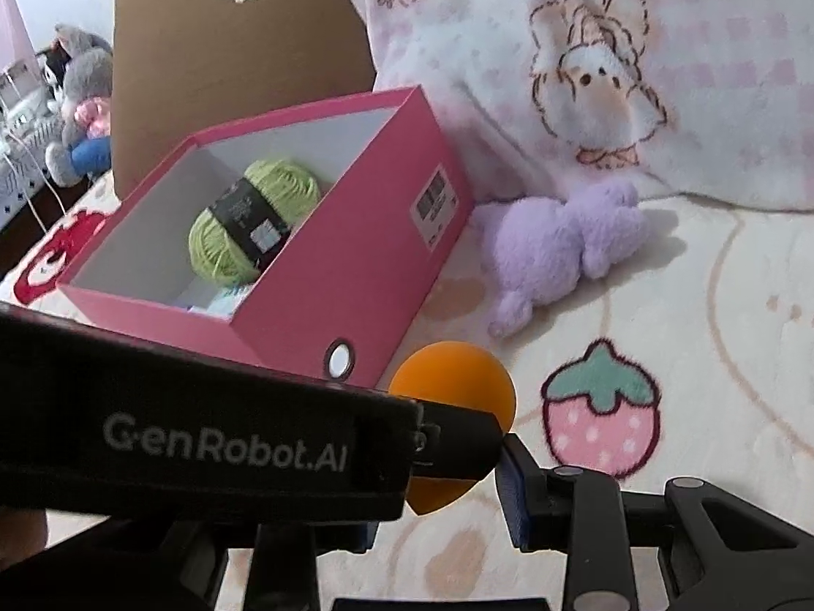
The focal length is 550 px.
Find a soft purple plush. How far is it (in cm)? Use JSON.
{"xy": [537, 243], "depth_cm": 30.2}
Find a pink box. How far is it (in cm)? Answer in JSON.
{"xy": [330, 309], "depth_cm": 29.0}
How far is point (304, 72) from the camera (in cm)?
52.3
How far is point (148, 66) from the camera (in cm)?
64.2
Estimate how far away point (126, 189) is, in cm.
74.4
